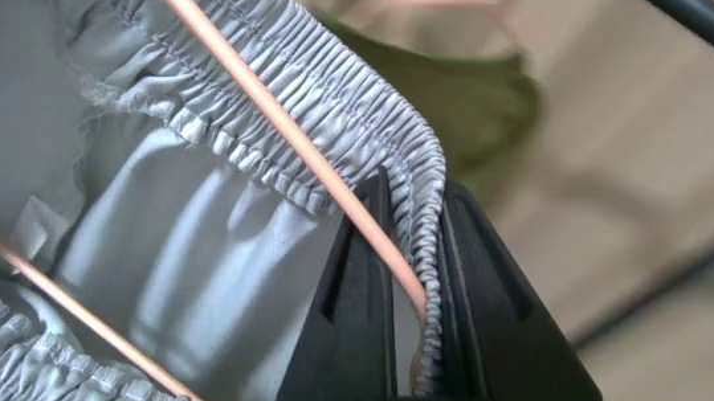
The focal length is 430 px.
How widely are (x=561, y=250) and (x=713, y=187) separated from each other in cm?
19.1

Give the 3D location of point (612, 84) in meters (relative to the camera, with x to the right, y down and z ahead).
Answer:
(0.287, -0.131, 0.471)

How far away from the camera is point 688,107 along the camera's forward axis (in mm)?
444

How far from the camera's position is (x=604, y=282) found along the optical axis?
0.576 meters

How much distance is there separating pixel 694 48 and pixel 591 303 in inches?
13.87

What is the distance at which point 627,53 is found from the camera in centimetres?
45.1

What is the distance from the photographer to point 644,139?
0.478 meters

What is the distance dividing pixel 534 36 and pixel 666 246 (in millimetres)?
306

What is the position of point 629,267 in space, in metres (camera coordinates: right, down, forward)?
(0.360, 0.089, 0.550)

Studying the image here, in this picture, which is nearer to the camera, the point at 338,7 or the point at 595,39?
the point at 595,39

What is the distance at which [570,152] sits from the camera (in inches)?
20.70

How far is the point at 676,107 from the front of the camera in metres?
0.449

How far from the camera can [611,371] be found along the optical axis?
0.629 metres

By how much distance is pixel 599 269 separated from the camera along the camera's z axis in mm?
573

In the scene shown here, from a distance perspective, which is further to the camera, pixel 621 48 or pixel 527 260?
pixel 527 260

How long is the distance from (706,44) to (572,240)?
27.0 centimetres

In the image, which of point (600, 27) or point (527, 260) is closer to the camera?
point (600, 27)

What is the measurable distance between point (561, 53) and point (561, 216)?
8.32 inches

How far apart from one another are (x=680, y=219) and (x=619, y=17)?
0.247 meters

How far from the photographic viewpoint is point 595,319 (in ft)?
1.991

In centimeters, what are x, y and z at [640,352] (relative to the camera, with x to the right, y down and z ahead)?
(40.4, 21.7, 59.2)
